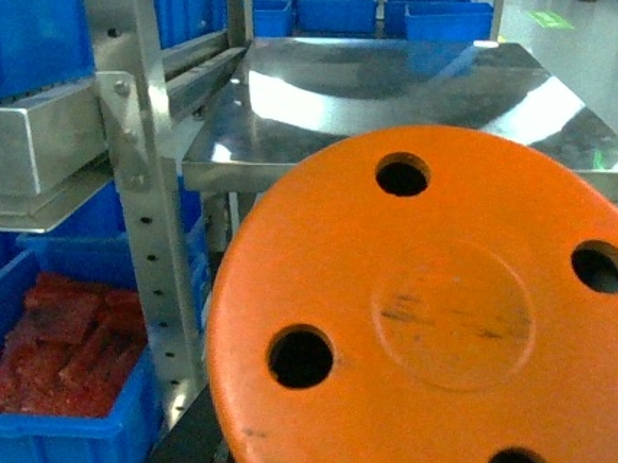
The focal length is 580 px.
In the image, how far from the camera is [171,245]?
0.648 meters

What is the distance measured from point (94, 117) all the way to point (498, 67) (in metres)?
0.742

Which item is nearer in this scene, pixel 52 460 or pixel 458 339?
pixel 458 339

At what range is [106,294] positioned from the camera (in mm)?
1063

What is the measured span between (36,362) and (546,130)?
824 mm

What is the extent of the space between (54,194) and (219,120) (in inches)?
12.38

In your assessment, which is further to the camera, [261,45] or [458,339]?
[261,45]

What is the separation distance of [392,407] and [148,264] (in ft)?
2.021

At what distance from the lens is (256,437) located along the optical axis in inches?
2.74

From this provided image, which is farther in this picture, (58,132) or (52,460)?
(52,460)

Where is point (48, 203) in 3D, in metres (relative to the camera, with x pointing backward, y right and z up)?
(-0.504, -0.224, 0.024)

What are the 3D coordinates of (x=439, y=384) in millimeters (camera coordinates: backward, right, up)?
(-75, 17, -20)

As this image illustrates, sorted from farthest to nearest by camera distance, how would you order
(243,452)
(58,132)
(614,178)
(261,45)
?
(261,45) → (614,178) → (58,132) → (243,452)

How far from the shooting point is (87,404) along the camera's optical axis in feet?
2.814

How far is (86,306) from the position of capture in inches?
41.01

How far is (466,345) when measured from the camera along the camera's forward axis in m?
0.076

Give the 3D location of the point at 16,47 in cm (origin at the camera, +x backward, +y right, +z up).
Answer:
(-57.5, -28.7, 18.2)

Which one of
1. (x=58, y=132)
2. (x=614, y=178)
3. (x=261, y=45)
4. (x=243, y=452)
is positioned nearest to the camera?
(x=243, y=452)

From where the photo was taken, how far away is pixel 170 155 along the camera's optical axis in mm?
612

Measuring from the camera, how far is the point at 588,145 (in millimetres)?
718

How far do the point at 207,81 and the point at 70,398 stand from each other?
50.8cm

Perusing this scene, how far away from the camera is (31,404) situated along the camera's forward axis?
84.8 centimetres
